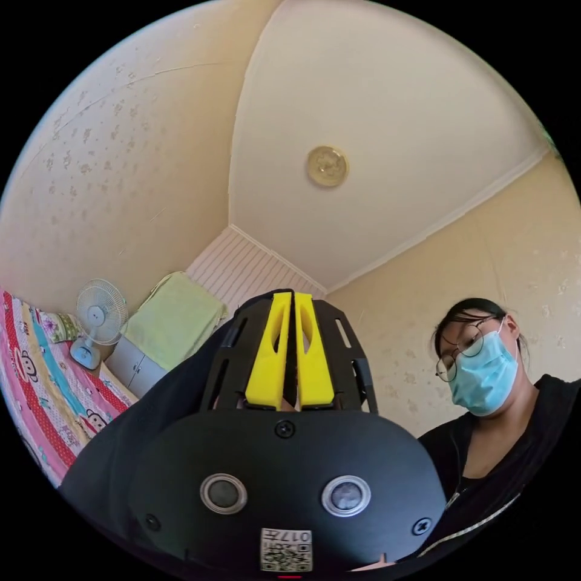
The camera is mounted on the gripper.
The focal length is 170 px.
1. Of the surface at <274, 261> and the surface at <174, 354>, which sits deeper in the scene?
the surface at <274, 261>
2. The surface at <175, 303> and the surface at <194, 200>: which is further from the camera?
the surface at <175, 303>
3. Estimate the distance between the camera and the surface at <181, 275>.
2.14 m
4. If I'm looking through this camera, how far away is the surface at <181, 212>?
1.50 m
